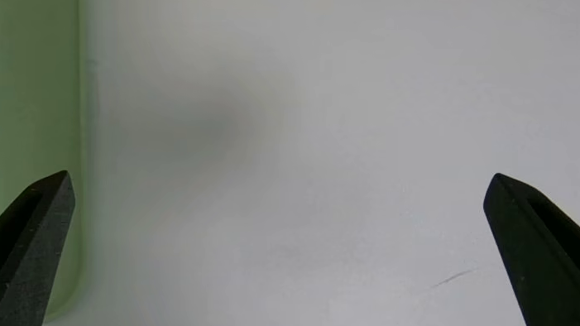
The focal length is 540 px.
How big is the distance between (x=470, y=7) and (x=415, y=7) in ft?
0.100

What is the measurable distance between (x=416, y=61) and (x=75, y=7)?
0.188 m

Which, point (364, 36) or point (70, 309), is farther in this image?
point (364, 36)

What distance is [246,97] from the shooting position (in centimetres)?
29.8

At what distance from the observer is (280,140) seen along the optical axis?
29.8 centimetres

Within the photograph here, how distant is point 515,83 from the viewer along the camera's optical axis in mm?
317

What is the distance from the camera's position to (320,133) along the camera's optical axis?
0.301 m

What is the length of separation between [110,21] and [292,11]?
0.100m

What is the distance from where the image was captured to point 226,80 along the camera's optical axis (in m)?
0.297

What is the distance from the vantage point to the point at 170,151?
0.290 meters

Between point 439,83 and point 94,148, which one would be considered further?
point 439,83

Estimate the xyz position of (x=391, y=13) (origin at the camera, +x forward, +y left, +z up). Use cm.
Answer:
(31.2, -5.4, 8.1)

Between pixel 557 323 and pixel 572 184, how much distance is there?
9.80 inches

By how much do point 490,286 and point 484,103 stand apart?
0.334 feet

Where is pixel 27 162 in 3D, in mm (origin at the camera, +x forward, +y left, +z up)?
(278, 142, 1)

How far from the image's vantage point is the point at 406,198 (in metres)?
0.304

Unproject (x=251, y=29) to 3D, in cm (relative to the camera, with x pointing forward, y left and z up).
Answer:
(30.1, 2.2, 7.2)

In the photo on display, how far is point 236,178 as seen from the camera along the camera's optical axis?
293 mm

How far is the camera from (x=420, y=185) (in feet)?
1.002

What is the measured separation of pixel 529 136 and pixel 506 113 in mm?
18

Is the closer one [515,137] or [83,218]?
[83,218]
